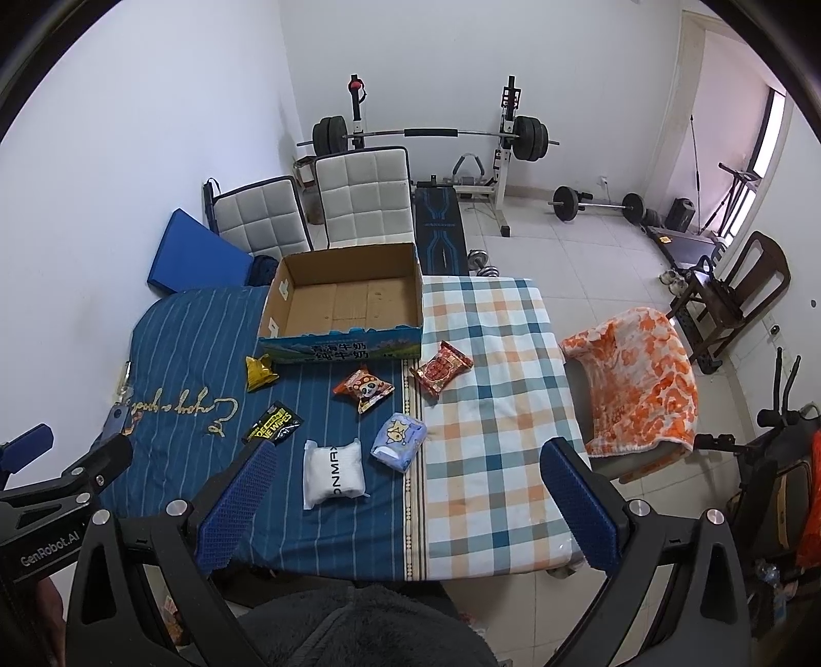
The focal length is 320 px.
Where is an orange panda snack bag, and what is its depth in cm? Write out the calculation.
Position in the image: (365, 388)
Edge pixels: (352, 374), (375, 402)
Apparent span = √((375 - 352)² + (402 - 374)²) = 36 px
True span ≈ 6.9 cm
Distance = focal length × true span / apparent span = 320 × 6.9 / 36 = 61.3 cm
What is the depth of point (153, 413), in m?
0.567
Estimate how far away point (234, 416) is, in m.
0.578
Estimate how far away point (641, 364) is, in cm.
56.9
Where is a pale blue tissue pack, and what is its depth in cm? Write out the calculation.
Position in the image: (399, 442)
Edge pixels: (385, 465), (411, 417)
Apparent span = √((411 - 385)² + (465 - 417)²) = 55 px
True span ≈ 9.6 cm
Distance = focal length × true span / apparent span = 320 × 9.6 / 55 = 55.9 cm
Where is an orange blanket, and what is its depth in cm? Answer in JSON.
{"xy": [642, 380], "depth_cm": 56.0}
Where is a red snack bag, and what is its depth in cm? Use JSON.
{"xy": [442, 368], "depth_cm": 60.2}
